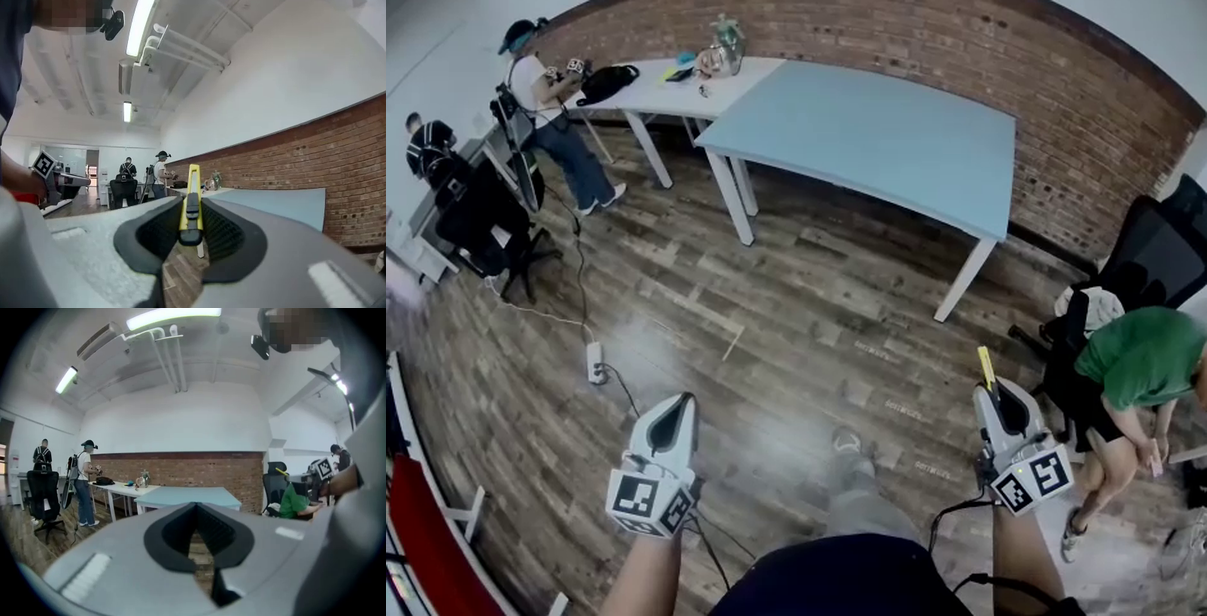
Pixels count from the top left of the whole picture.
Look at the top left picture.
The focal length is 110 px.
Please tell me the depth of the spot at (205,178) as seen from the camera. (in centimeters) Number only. 233.2
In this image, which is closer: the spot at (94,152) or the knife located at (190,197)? knife located at (190,197)
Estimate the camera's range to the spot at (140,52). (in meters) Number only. 1.271
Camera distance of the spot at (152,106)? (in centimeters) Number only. 322.8
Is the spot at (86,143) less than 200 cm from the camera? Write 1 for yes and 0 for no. 0
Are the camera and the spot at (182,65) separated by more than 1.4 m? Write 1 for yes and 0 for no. 1
